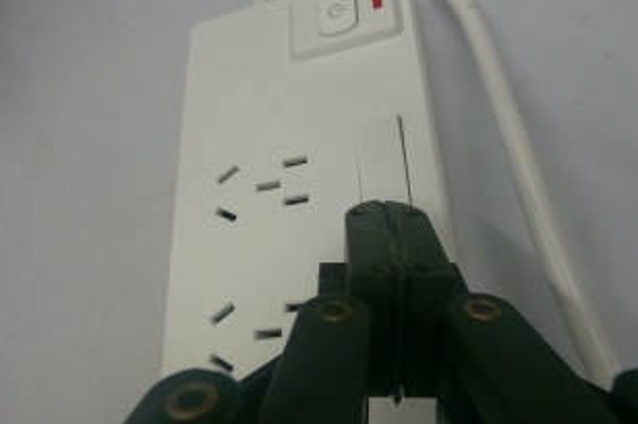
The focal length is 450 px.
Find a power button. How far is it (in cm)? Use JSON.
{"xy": [336, 5], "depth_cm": 15.0}
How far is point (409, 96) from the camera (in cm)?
13.2
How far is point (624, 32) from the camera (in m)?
0.144
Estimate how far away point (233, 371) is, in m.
0.120
